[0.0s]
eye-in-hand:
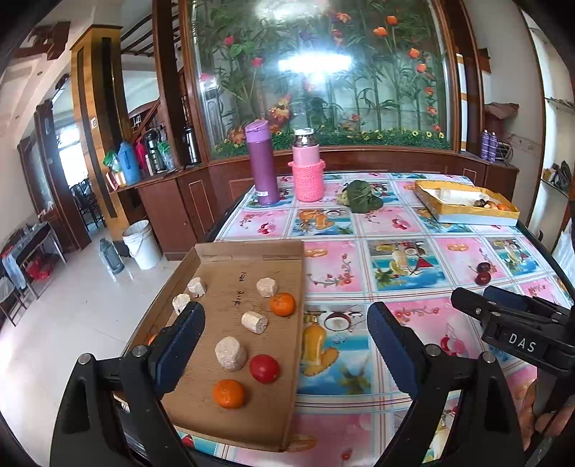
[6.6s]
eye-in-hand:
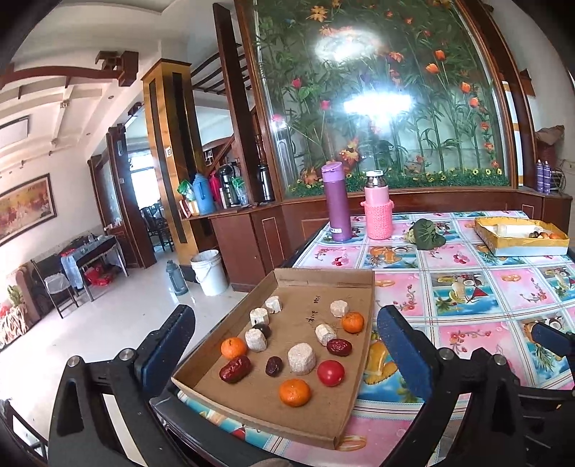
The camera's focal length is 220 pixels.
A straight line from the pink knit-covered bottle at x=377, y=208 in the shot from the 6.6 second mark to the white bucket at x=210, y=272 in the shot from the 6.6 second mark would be 1702 mm long.
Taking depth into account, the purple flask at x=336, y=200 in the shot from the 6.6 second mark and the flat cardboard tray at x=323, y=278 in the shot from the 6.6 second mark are 269 mm apart.
